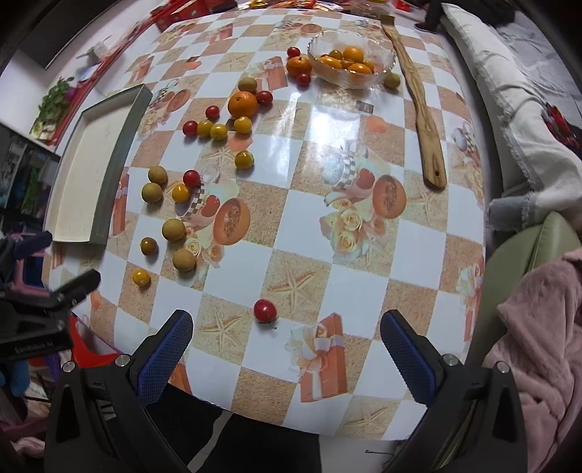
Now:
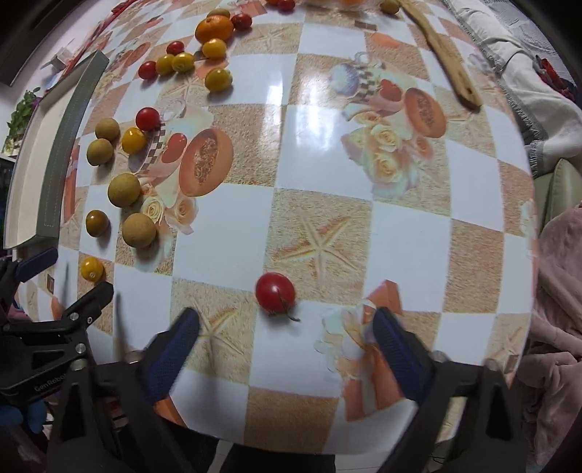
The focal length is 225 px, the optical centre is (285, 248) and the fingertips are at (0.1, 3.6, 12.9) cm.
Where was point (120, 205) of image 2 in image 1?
[169, 239]
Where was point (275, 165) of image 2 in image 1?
[275, 233]
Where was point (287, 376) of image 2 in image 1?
[265, 362]
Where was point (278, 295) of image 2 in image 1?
[266, 312]
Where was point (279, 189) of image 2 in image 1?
[275, 249]
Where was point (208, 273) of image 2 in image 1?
[225, 293]
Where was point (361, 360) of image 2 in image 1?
[313, 360]
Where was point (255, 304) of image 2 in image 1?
[252, 316]
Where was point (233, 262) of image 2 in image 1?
[243, 289]
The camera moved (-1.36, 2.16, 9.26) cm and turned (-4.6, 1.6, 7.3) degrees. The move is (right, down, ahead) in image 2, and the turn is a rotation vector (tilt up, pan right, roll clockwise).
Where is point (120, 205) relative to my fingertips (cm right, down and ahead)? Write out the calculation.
Same point in image 1: (169, 239)
Lens distortion: too large to triangulate
Depth by eye ≈ 13.1 cm
Right of the camera ≈ -12.3 cm
Down from the camera ≈ -3.2 cm
Offset = (right, down, depth) - fingertips = (-12.3, -3.2, 13.1) - (0.1, 3.6, 12.9) = (-12.4, -6.8, 0.2) cm
Between the fingers? no
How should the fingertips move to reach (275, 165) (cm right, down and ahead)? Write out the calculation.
Same point in image 1: (275, 233)
Lens distortion: too large to triangulate
Depth by eye ≈ 13.7 cm
Right of the camera ≈ -0.7 cm
Down from the camera ≈ -5.3 cm
Offset = (right, down, depth) - fingertips = (-0.7, -5.3, 13.7) - (0.1, 3.6, 12.9) = (-0.8, -8.9, 0.8) cm
Between the fingers? no
